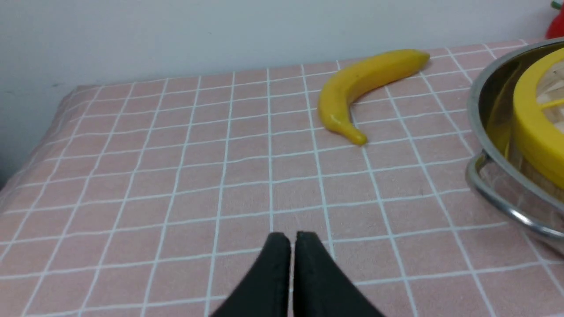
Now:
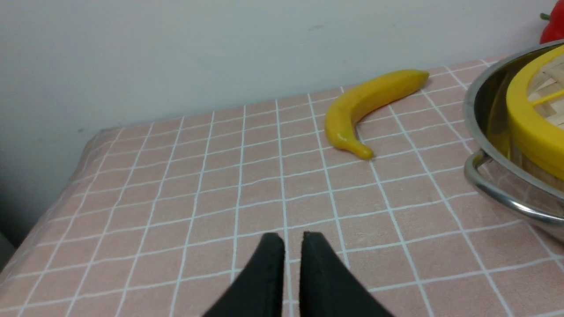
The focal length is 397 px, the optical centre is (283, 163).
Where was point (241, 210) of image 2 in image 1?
[225, 189]
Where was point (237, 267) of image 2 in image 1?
[218, 251]
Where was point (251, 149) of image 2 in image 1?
[239, 123]
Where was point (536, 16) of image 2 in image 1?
[546, 3]
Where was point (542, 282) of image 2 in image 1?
[529, 288]
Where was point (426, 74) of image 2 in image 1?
[427, 55]
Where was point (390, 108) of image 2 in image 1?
[387, 90]
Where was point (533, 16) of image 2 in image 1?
[543, 4]
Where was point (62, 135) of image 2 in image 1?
[35, 90]
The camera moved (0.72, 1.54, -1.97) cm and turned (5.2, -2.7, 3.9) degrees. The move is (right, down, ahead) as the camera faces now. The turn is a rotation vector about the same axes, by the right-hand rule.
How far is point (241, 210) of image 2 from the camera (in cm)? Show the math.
Match in image 1: (225, 189)
Lens distortion: small
With the camera's turn undone = (225, 189) rotated by (-5.2, 2.7, -3.9) degrees = (247, 229)
Disparity in y = 229 - 210 = 19 px
Pixels from centre = 229 - 163 = 66 px
Depth = (focal length * move down - pixels from centre * move ahead) / disparity = (397 * 1.54 - 66 * (-1.97)) / 19 = (611.38 - (-130.02)) / 19 = 741.4 / 19 = 39.0 cm
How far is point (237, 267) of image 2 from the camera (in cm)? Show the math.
Match in image 1: (218, 251)
Lens distortion: small
With the camera's turn undone = (218, 251) rotated by (-5.2, 2.7, -3.9) degrees = (243, 293)
Disparity in y = 293 - 267 = 26 px
Pixels from centre = 293 - 163 = 130 px
Depth = (focal length * move down - pixels from centre * move ahead) / disparity = (397 * 1.54 - 130 * (-1.97)) / 26 = (611.38 - (-256.1)) / 26 = 867.48 / 26 = 33.4 cm
